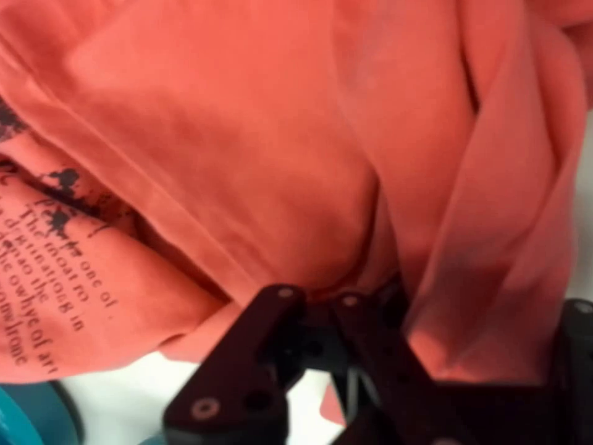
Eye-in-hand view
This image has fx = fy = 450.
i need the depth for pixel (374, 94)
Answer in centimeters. 12.3cm
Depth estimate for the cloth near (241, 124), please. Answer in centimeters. 15.6cm
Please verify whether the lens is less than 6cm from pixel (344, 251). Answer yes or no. No
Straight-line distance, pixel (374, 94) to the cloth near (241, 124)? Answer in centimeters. 5.2cm
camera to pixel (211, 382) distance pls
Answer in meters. 0.096m
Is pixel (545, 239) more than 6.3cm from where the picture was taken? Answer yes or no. Yes
